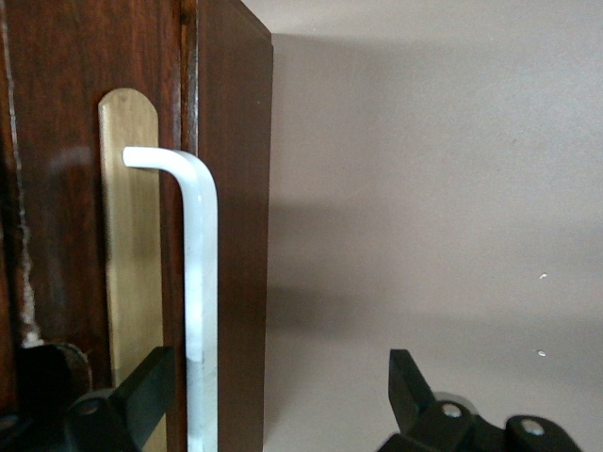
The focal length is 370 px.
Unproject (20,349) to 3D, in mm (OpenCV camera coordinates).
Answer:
(-81, 34, 103)

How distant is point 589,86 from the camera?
0.22 meters

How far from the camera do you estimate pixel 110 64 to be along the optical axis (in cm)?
12.4

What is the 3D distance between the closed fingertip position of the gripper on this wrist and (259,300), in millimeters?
120

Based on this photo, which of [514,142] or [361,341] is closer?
[514,142]

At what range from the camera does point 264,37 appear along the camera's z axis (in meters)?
0.25

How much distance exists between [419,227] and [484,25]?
0.443ft

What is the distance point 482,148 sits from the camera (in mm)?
240

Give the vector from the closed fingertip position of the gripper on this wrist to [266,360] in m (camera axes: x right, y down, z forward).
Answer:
(-0.022, 0.048, 0.143)

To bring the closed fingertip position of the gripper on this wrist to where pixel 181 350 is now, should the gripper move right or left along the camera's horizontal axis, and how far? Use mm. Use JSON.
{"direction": "left", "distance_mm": 46}

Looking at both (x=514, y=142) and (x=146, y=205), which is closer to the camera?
(x=146, y=205)

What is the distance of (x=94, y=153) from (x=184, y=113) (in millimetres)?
55

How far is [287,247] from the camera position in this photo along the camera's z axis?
0.943 feet

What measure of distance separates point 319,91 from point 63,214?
0.20 m

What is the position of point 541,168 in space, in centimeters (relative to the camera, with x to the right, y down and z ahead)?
(15.2, -4.0, 23.2)

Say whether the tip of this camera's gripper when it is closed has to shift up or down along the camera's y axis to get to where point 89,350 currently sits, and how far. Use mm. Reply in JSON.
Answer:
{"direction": "up", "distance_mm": 21}

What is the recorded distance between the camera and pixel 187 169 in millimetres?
128

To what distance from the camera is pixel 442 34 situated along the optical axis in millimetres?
237

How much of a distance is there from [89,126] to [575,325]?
0.967 ft

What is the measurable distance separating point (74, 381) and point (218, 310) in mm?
88

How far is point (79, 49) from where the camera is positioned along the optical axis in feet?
0.37

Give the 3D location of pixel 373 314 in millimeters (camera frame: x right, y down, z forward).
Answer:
(52, 64, 277)

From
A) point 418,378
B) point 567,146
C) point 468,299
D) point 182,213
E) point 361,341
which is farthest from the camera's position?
point 361,341

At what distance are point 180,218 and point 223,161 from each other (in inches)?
2.04

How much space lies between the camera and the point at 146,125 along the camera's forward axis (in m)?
0.14

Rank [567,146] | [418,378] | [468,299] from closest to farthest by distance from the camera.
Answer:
[418,378]
[567,146]
[468,299]

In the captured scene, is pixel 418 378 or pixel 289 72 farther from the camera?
pixel 289 72
